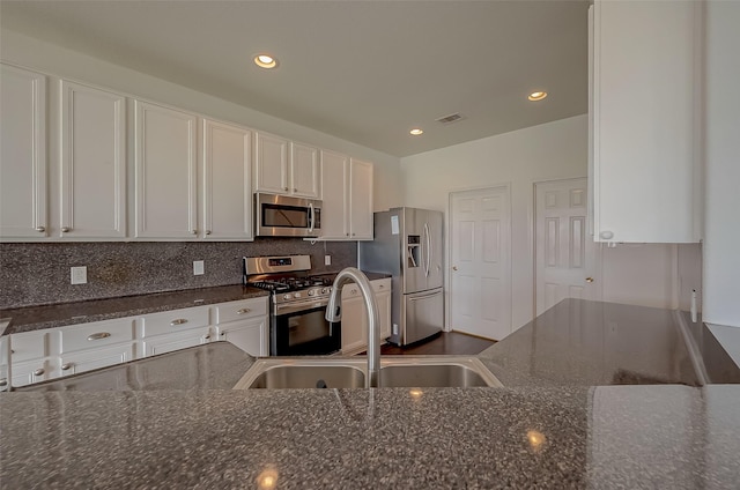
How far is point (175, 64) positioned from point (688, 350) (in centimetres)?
334

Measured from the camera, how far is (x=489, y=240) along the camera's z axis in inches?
152

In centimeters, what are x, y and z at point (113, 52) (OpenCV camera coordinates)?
(-178, -134, 212)

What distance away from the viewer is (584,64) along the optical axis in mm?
2230

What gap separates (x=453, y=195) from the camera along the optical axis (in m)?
4.21

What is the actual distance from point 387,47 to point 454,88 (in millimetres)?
800

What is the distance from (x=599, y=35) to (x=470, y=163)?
270 centimetres

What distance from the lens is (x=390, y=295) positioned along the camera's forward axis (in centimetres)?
367

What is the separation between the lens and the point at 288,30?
1888 millimetres

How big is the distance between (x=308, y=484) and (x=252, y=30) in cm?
230

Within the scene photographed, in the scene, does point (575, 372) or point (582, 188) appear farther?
point (582, 188)

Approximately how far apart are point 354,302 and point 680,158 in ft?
8.55

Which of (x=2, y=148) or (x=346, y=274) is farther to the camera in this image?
(x=2, y=148)

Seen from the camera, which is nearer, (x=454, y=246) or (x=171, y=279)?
(x=171, y=279)

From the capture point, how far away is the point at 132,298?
7.21 ft

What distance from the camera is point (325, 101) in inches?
111

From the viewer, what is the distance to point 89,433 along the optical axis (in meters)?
0.47

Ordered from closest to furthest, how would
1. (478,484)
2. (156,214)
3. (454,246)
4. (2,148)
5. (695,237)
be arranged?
(478,484), (695,237), (2,148), (156,214), (454,246)

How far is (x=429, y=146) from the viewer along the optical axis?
13.7ft

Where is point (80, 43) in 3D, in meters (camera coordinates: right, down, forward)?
(-1.92, -1.34, 2.03)

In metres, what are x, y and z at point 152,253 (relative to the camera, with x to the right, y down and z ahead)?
(-1.72, 0.07, 2.42)

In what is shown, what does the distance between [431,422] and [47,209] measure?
246cm

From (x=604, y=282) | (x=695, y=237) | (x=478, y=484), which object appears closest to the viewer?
(x=478, y=484)
